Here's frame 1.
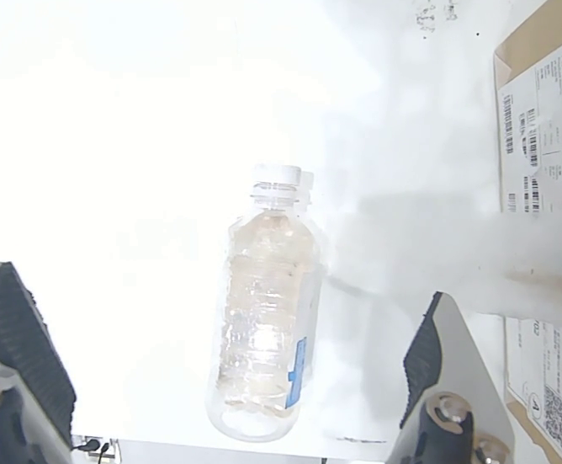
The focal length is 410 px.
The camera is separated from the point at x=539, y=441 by 23.2 centimeters.
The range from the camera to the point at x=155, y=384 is 32.4 centimeters.
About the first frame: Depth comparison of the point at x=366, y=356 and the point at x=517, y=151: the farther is the point at x=366, y=356.
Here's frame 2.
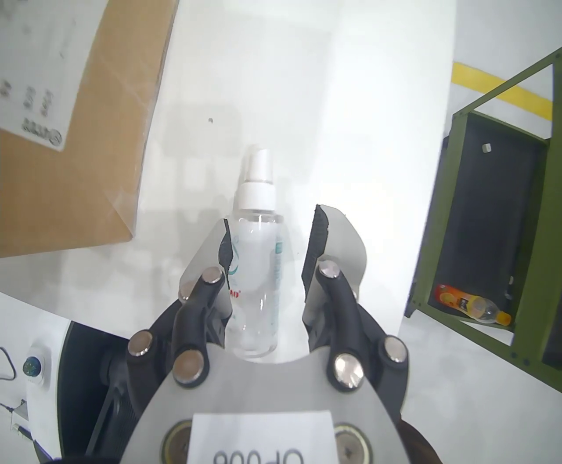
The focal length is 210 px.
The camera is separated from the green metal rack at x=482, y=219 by 64.3 centimeters.
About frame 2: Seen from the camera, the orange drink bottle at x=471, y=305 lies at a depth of 53.8 centimeters.
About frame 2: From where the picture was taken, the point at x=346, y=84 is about 16.9 centimeters away.
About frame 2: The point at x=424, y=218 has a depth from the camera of 16.5 centimeters.
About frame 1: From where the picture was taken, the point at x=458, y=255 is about 28.6 centimeters away.
